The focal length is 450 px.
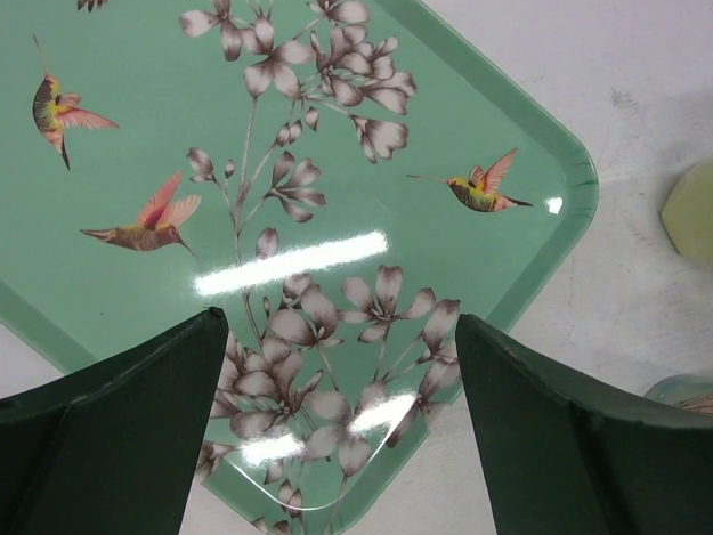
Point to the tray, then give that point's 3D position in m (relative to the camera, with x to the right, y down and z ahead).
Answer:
(516, 266), at (0.104, -0.001, 0.291)

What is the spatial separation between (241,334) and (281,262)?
5.0 cm

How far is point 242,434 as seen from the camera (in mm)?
270

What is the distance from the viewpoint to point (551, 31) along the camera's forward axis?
30.6 cm

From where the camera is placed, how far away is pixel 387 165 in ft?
0.939

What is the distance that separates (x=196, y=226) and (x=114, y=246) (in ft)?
0.165

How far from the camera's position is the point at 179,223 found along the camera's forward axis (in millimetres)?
272

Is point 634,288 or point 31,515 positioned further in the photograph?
point 634,288

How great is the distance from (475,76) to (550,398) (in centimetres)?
26.2

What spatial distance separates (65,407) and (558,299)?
289 millimetres

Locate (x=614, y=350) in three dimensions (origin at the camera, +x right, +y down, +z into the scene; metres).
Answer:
(0.173, 0.056, 0.299)

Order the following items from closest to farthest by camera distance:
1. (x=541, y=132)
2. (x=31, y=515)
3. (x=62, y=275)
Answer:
(x=31, y=515) < (x=62, y=275) < (x=541, y=132)

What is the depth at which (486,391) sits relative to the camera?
114 mm

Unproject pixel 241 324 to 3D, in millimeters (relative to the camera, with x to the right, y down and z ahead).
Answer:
(-70, 35, 273)

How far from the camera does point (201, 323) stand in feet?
0.429

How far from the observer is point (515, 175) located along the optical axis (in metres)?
0.295

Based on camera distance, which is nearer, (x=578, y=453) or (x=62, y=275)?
(x=578, y=453)

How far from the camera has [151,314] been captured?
26.9 cm
